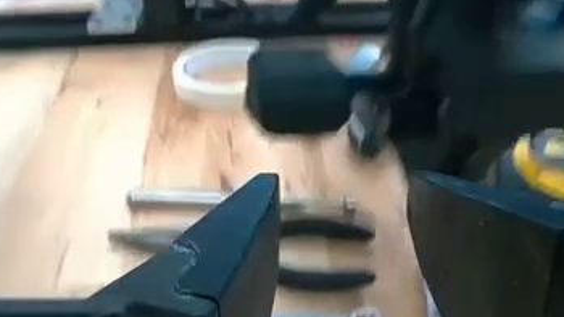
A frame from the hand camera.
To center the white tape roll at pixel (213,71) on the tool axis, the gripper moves 9 centimetres left and 8 centimetres down.
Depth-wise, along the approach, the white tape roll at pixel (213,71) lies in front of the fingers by 37 centimetres.
